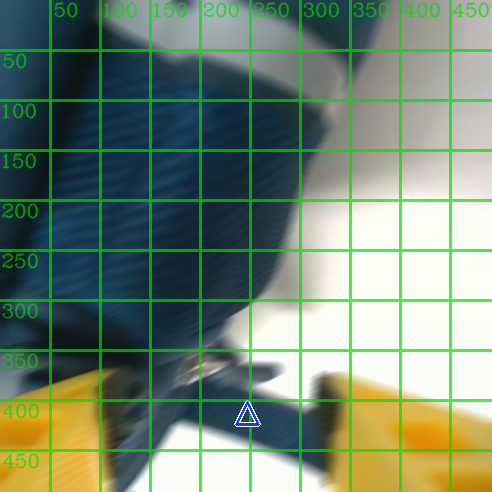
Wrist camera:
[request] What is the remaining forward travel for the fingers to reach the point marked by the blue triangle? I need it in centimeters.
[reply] Estimated 7.1 cm.
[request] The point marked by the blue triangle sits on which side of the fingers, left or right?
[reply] Right, I think.
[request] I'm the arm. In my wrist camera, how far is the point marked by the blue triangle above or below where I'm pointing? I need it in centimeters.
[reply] Roughly 8.8 cm down.
